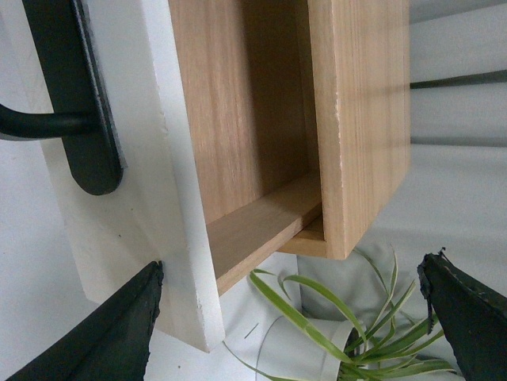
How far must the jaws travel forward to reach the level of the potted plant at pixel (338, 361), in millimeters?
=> around 168 millimeters
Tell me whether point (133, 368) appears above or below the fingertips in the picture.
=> below
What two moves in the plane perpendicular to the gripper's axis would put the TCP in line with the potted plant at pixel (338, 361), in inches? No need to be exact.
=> right: 4 inches / down: 13 inches
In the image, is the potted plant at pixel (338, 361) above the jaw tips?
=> no
